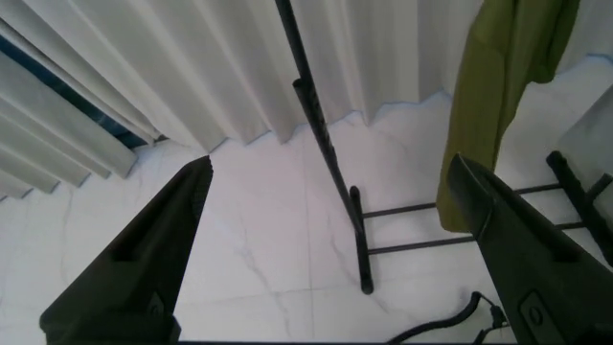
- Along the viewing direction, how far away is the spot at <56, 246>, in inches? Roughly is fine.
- 61 in.
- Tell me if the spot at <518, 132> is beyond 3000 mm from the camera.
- No.
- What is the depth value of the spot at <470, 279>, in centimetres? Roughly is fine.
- 98 cm.
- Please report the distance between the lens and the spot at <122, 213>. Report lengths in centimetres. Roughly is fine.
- 154 cm.
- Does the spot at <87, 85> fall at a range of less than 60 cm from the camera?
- No.
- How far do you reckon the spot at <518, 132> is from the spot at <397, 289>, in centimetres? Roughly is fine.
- 78 cm.
